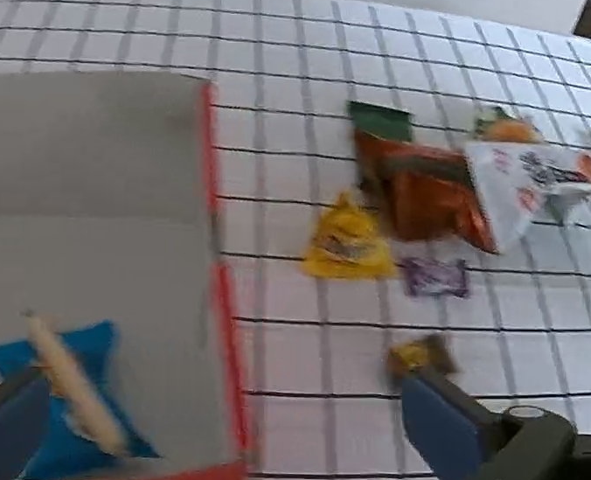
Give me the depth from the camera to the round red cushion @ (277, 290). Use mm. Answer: can't see any round red cushion
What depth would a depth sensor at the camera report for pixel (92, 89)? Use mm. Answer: 330 millimetres
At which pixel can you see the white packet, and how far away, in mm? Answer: (524, 179), 418 millimetres
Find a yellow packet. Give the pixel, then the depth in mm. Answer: (344, 240), 388 millimetres
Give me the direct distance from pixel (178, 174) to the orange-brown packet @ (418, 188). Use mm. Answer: 146 millimetres
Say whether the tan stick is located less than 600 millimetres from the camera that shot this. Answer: yep
